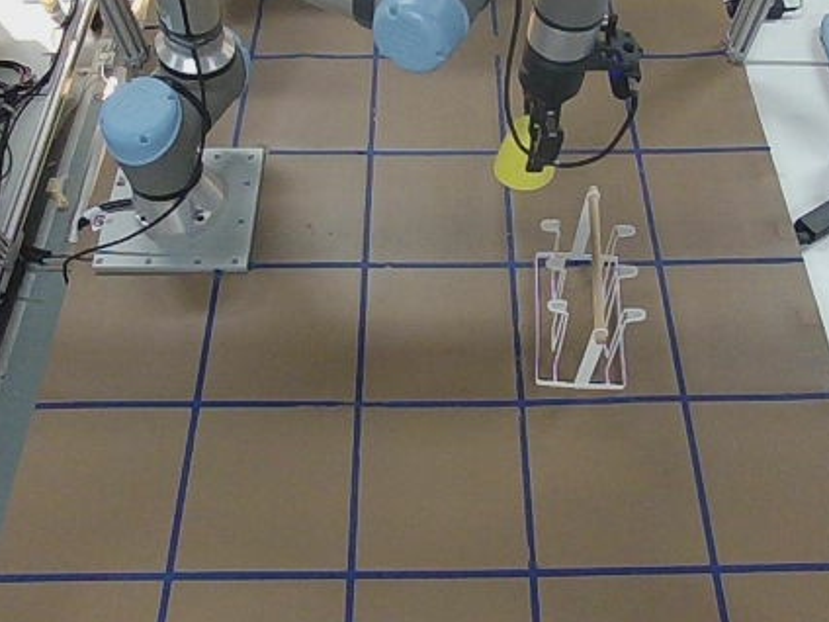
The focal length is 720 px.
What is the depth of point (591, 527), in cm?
97.3
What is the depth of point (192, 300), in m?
1.15
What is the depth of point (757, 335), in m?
1.11
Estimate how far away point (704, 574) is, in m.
0.94
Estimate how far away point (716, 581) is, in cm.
93.6
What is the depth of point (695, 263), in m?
1.18
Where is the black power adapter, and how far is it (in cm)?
(808, 227), 127.6 cm
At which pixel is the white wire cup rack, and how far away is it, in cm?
(577, 290), 114.6 cm
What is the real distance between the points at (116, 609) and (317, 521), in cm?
27.3
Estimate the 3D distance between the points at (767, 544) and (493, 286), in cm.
53.0
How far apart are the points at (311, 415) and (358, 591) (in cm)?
25.4
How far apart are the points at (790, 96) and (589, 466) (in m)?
0.94
